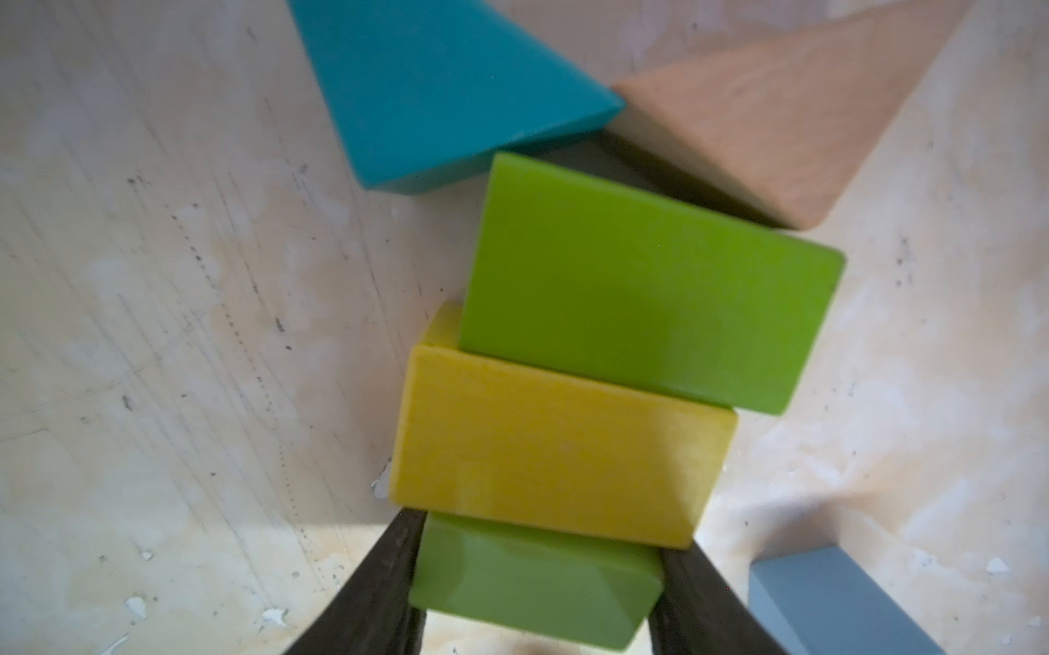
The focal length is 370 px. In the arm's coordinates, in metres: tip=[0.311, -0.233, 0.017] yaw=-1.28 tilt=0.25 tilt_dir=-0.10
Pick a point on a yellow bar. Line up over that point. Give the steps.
Yellow bar: pixel (560, 447)
Spot straight below the gripper: (528, 520)
Gap right in the image ≈ 0.004 m
Gap up in the image ≈ 0.036 m
Image right, in the arm's axes = (cos(yaw), sin(yaw)) = (cos(-1.28), sin(-1.28)) = (0.287, -0.958)
Image up, in the arm's axes = (-sin(yaw), cos(yaw)) = (0.958, 0.287)
Move = gap right × image right + gap up × image up = 0.004 × (0.287, -0.958) + 0.036 × (0.958, 0.287) = (0.036, 0.006) m
New position = tip + move = (0.311, -0.233) + (0.036, 0.006) = (0.347, -0.227) m
Distance to move = √(0.036² + 0.006²) = 0.036 m
Lined up already (within 0.02 m)? 0.036 ≥ 0.02, so no
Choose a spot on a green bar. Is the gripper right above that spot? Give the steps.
Green bar: pixel (642, 290)
Spot straight below the gripper: (528, 520)
Gap right in the image ≈ 0.015 m
Gap up in the image ≈ 0.061 m
Image right, in the arm's axes = (cos(yaw), sin(yaw)) = (cos(-1.28), sin(-1.28)) = (0.287, -0.958)
Image up, in the arm's axes = (-sin(yaw), cos(yaw)) = (0.958, 0.287)
Move = gap right × image right + gap up × image up = 0.015 × (0.287, -0.958) + 0.061 × (0.958, 0.287) = (0.063, 0.003) m
New position = tip + move = (0.311, -0.233) + (0.063, 0.003) = (0.374, -0.230) m
Distance to move = √(0.063² + 0.003²) = 0.063 m
Lined up (within 0.02 m)? 0.063 ≥ 0.02, so no
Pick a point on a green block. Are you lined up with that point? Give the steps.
Green block: pixel (532, 579)
Spot straight below the gripper: (528, 520)
Gap right in the image ≈ -0.002 m
Gap up in the image ≈ 0.008 m (measured parallel to the ground, though from here the point appears below the landing spot)
Image right, in the arm's axes = (cos(yaw), sin(yaw)) = (cos(-1.28), sin(-1.28)) = (0.287, -0.958)
Image up, in the arm's axes = (-sin(yaw), cos(yaw)) = (0.958, 0.287)
Move = gap right × image right + gap up × image up = -0.002 × (0.287, -0.958) + 0.008 × (0.958, 0.287) = (0.007, 0.004) m
New position = tip + move = (0.311, -0.233) + (0.007, 0.004) = (0.318, -0.229) m
Distance to move = √(0.007² + 0.004²) = 0.008 m
Lined up (within 0.02 m)? 0.008 < 0.02, so yes
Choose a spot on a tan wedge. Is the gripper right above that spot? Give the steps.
Tan wedge: pixel (794, 114)
Spot straight below the gripper: (528, 520)
Gap right in the image ≈ 0.038 m
Gap up in the image ≈ 0.087 m
Image right, in the arm's axes = (cos(yaw), sin(yaw)) = (cos(-1.28), sin(-1.28)) = (0.287, -0.958)
Image up, in the arm's axes = (-sin(yaw), cos(yaw)) = (0.958, 0.287)
Move = gap right × image right + gap up × image up = 0.038 × (0.287, -0.958) + 0.087 × (0.958, 0.287) = (0.094, -0.011) m
New position = tip + move = (0.311, -0.233) + (0.094, -0.011) = (0.405, -0.244) m
Distance to move = √(0.094² + (-0.011)²) = 0.095 m
Lined up (within 0.02 m)? 0.095 ≥ 0.02, so no
